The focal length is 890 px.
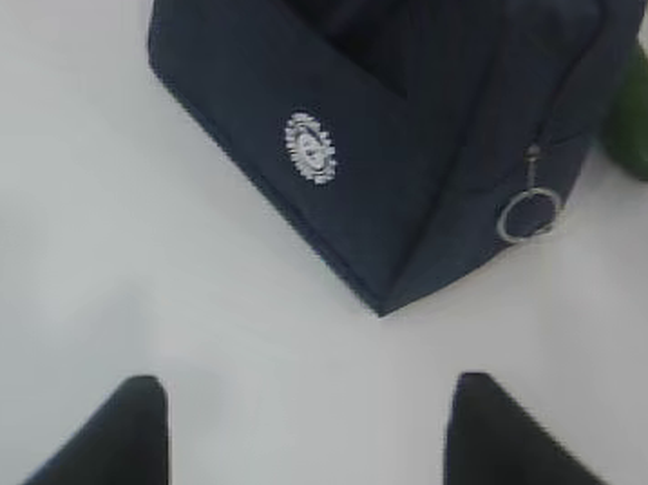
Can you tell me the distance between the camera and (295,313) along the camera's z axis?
1.356 ft

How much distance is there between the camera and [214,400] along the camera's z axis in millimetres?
380

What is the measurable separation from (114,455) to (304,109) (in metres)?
0.303

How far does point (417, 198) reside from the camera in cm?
36.5

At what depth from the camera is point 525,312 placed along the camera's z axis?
0.436 meters

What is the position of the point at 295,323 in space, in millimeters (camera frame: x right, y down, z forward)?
(-13, 37, 410)

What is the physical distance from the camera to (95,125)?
1.519 ft

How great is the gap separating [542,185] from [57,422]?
0.220m

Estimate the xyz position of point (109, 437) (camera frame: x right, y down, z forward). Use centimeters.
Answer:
(-2.4, 2.2, 10.0)

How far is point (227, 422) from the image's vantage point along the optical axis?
0.375 m

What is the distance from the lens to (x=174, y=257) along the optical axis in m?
0.420

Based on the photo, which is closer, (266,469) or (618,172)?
(266,469)

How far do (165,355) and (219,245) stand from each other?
2.58 inches

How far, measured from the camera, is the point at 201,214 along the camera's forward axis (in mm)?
439

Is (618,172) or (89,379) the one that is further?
(618,172)

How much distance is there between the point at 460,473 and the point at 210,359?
11.33 inches

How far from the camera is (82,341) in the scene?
387mm

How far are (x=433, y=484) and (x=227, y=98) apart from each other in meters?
0.199

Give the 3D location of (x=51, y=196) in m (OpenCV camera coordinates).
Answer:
(-0.133, -0.023, 0.432)

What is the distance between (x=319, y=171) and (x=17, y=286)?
146 mm
